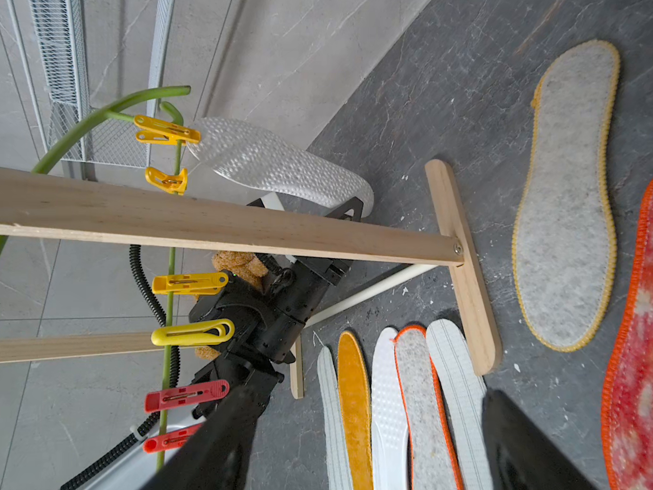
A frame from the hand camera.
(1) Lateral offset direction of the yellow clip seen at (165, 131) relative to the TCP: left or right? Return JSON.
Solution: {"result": "left"}
